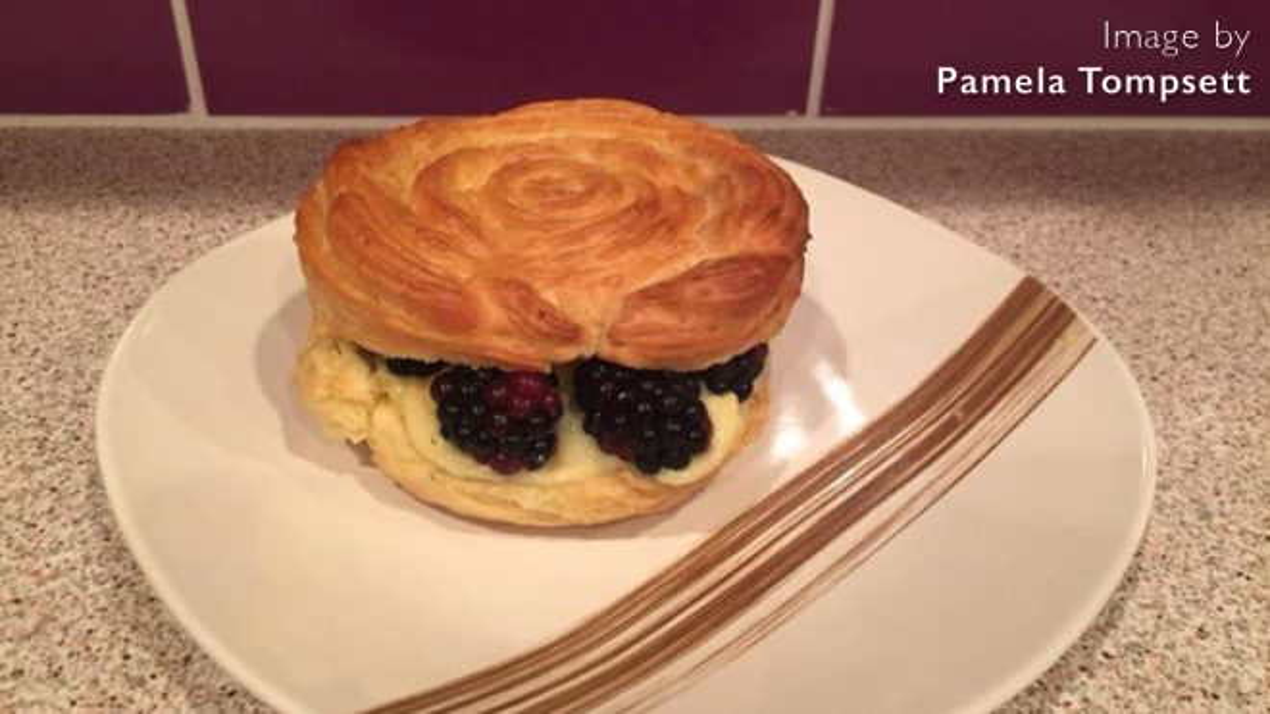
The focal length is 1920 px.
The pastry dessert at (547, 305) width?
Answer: 8.7 cm.
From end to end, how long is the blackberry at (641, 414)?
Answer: 2.6 cm.
